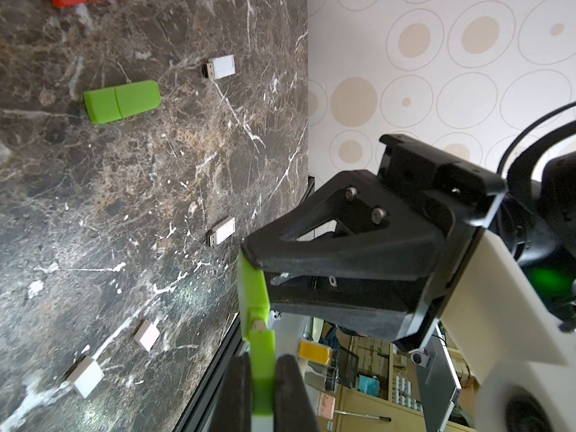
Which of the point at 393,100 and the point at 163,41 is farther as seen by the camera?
the point at 393,100

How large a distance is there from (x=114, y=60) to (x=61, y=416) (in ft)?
0.705

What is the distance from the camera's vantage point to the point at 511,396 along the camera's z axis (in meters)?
0.103

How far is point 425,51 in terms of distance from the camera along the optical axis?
2.017 ft

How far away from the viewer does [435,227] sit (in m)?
0.131

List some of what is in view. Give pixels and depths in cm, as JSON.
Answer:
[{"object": "capped green drive", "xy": [122, 101], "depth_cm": 17.8}, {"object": "cover", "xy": [261, 365], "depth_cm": 8.9}]

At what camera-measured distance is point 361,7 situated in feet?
1.991

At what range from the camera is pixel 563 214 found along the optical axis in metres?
0.161

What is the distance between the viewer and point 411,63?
630 millimetres

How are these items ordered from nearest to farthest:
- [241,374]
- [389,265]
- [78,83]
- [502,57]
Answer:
[241,374] < [389,265] < [78,83] < [502,57]

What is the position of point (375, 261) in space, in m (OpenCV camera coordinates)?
(0.036, 0.018, 0.129)

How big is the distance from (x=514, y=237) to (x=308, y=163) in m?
0.646

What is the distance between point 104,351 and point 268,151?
335 mm

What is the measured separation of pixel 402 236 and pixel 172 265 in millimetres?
207

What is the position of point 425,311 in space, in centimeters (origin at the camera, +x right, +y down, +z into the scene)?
(6.6, 4.4, 15.2)

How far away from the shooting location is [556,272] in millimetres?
208

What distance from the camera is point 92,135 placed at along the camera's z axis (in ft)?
0.559

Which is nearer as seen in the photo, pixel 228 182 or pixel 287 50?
pixel 228 182
